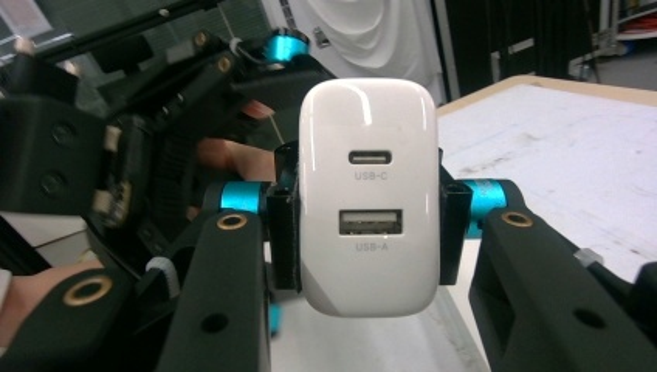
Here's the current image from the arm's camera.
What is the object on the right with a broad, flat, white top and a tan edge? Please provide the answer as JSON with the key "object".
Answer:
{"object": "table"}
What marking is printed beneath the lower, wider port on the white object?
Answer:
The text "USB-A".
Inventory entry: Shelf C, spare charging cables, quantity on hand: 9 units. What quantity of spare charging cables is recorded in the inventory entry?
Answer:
9 units
How far is the white charger at (369, 194) from where the picture was taken? A rough figure will do. Tell me briefly.
Answer:
Close to 9 cm.
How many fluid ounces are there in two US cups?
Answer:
There are 16 US fluid ounces in two US cups.
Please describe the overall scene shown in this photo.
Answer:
A glossy white charger is held between the black jaws of a gripper that has bright blue metallic fittings. Part of a person's hand is visible among the black mechanical parts on the left. The background appears to be an indoor workspace with white draped fabric.
